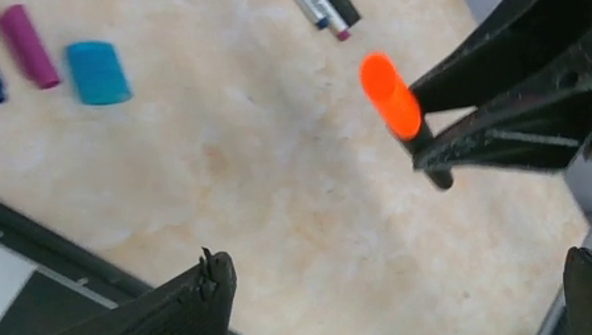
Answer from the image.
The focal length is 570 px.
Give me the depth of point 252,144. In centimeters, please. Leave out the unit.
38.2
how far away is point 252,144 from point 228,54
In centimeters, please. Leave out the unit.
6.5
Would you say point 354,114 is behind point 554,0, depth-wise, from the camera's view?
yes
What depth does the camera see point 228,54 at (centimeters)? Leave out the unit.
40.0
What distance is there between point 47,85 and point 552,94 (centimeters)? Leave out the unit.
24.3
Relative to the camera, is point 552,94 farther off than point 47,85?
no
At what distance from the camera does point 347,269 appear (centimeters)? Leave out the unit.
39.3
